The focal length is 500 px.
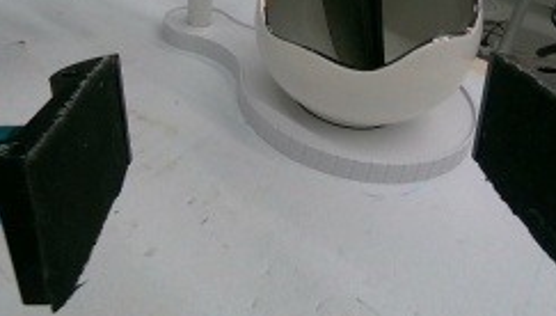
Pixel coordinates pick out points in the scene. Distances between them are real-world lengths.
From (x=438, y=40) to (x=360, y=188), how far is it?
0.09m

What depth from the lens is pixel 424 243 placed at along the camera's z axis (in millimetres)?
265

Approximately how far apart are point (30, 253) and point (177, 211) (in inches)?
7.23

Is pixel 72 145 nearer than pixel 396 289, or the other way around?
pixel 72 145

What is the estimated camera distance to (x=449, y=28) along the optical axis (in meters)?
0.30

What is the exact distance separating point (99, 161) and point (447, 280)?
0.20 meters

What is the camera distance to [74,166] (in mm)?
85

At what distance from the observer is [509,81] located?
9.8cm

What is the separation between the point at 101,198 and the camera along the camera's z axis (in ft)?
0.32

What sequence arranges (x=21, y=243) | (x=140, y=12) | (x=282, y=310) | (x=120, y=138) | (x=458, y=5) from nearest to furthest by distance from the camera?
(x=21, y=243) < (x=120, y=138) < (x=282, y=310) < (x=458, y=5) < (x=140, y=12)

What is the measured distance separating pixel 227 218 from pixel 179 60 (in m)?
0.16

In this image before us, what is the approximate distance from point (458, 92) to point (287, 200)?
16.9cm

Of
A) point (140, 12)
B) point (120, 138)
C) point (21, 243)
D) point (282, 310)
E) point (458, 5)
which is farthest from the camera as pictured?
point (140, 12)

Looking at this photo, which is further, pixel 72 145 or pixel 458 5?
pixel 458 5

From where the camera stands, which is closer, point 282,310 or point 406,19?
point 282,310

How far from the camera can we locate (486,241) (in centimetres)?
27.4

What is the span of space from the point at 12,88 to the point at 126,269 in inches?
6.64

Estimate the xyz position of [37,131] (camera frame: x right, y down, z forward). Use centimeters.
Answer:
(-3.8, -0.4, 7.7)

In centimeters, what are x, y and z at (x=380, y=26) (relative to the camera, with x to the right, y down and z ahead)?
(5.5, -7.0, 26.2)

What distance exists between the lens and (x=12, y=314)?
204 millimetres

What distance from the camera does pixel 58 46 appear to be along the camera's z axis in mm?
365

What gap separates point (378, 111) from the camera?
27.4 centimetres

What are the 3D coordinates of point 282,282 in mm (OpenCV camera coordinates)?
(2, 57, 235)
